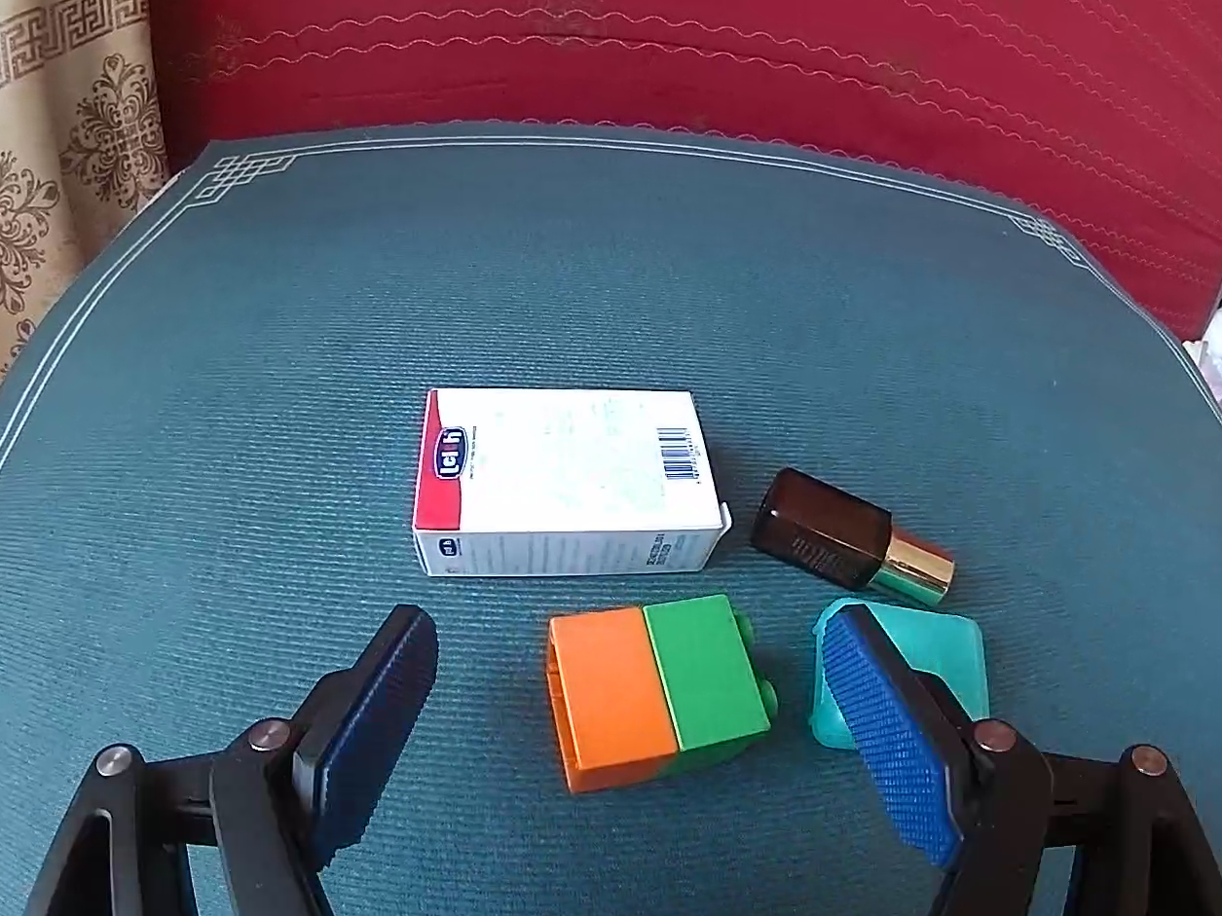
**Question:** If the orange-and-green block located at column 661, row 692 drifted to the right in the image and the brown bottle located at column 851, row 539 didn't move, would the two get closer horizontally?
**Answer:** yes

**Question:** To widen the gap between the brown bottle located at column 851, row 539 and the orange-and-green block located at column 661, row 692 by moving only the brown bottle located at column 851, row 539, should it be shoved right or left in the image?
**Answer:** right

